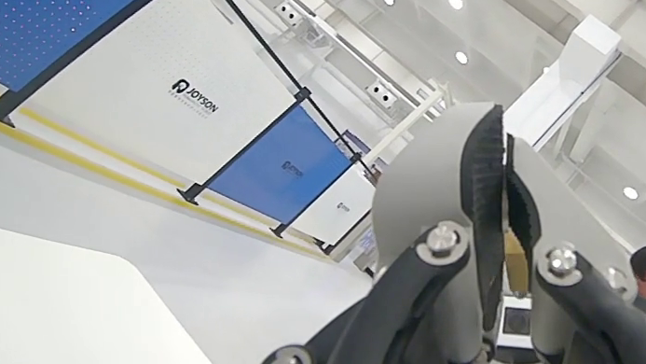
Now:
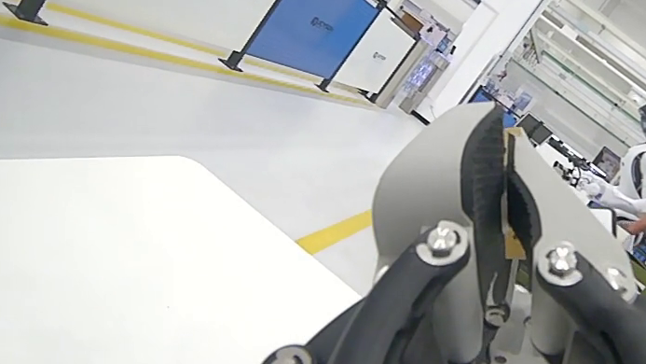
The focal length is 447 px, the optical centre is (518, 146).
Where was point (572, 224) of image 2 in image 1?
moved
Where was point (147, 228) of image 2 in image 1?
[65, 315]
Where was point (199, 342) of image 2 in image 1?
out of view
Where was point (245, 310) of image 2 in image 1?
out of view
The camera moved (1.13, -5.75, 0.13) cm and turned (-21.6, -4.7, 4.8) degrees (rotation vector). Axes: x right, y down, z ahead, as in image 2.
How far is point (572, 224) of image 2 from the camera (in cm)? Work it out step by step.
Same point in image 1: it moved, so can't triangulate
Estimated depth ~ 12.3 cm
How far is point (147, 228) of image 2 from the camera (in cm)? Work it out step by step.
Same point in image 1: (65, 315)
Lens distortion: too large to triangulate
Estimated depth ~ 47.3 cm
